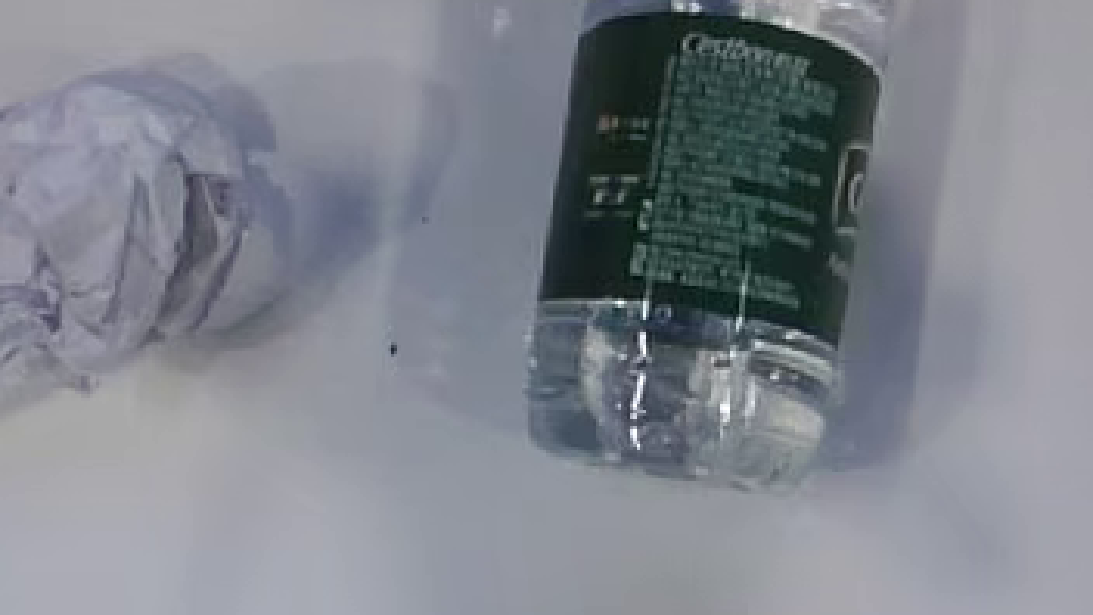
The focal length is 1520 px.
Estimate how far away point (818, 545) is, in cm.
32.1
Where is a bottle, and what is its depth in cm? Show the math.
Location: (700, 253)
Edge pixels: (575, 86), (869, 133)
Apparent size = √((869 − 575)² + (133 − 86)²) = 298 px
Physical size ≈ 5.6 cm
Depth = focal length × physical size / apparent size = 1520 × 5.6 / 298 = 28.6 cm
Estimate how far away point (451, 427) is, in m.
0.333
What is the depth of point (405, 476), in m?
0.333
